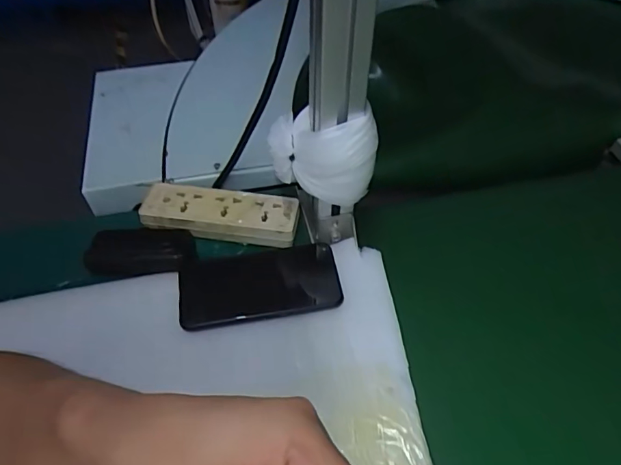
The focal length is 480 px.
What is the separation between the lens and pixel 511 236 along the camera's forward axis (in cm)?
63.1

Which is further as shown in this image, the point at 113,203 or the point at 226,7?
the point at 226,7

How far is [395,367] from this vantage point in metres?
0.43

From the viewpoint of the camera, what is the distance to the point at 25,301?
47.7 cm

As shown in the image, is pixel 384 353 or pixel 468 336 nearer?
pixel 384 353

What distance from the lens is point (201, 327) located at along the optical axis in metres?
0.45

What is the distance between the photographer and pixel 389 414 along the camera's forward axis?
402 mm

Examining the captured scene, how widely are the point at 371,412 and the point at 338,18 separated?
31.4cm

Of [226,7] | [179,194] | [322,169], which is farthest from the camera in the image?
[226,7]

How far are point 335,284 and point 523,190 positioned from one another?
10.48 inches

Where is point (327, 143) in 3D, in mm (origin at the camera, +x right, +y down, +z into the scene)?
(15, -75, 406)

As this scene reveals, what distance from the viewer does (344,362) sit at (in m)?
0.43

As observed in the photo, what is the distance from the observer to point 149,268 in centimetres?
49.4

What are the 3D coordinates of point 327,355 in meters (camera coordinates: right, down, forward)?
(0.015, 0.114, 0.440)

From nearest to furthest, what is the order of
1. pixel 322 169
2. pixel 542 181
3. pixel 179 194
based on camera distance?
pixel 322 169
pixel 179 194
pixel 542 181

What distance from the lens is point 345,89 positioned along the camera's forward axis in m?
0.39

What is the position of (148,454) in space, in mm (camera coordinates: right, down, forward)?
(-63, 85, 184)

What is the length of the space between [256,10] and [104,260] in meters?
0.57

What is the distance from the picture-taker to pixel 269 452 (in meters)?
0.18

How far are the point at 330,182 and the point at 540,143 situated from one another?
409 millimetres

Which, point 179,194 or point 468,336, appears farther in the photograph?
point 468,336

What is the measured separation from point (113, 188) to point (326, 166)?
27.3 centimetres

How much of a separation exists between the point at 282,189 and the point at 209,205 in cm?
9.7
